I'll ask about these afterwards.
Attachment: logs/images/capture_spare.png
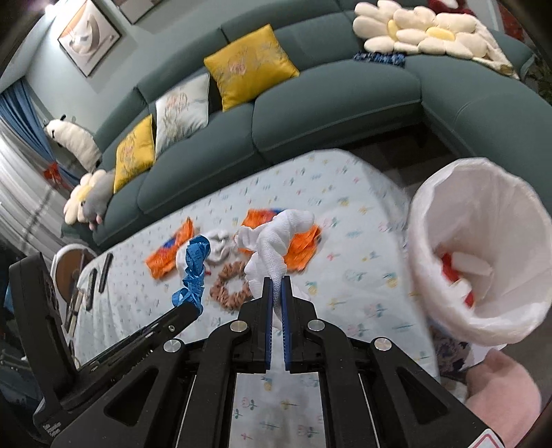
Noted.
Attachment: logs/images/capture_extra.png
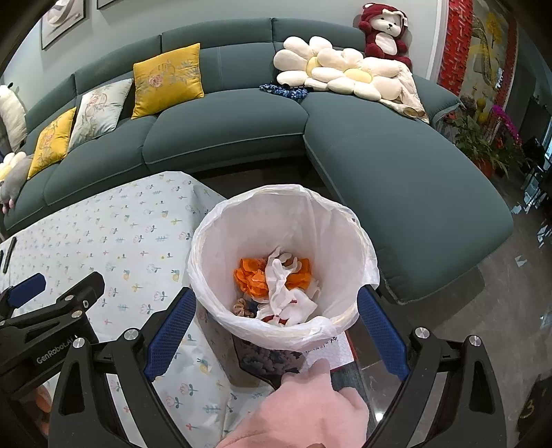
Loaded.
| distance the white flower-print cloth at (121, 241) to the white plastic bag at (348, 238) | 0.406 metres |
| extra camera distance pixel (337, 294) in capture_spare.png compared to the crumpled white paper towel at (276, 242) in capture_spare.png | 0.097 metres |
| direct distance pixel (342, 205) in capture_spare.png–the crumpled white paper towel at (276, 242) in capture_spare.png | 0.193 metres |
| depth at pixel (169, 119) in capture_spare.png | 0.946 metres |
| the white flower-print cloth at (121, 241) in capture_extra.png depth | 0.321 metres |
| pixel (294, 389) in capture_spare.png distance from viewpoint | 0.195 metres |
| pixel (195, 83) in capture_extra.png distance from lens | 0.856 metres |
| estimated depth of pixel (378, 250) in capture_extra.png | 0.457 metres |
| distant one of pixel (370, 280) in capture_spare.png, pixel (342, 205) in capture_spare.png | Pixel (342, 205) in capture_spare.png |
